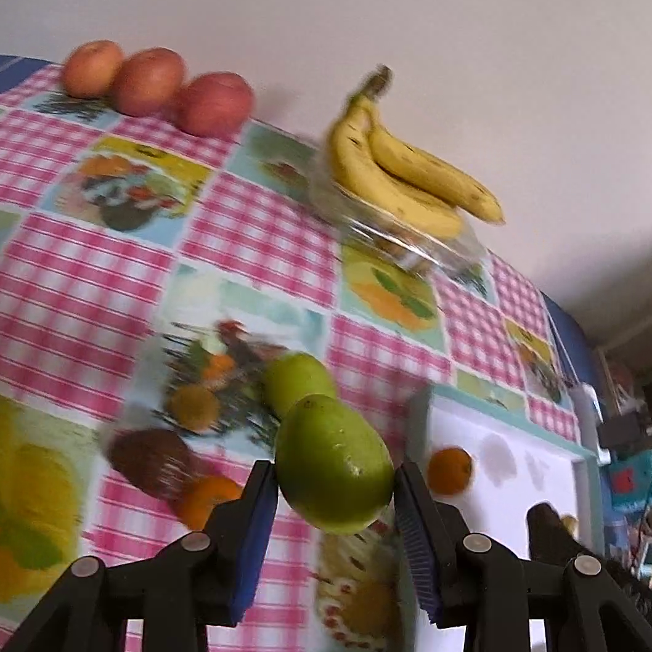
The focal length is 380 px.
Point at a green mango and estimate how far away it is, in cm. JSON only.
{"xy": [333, 463], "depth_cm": 10.4}
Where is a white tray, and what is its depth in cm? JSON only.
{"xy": [504, 449], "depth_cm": 32.7}
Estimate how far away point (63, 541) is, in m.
0.139
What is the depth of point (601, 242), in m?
0.470
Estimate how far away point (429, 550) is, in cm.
7.6
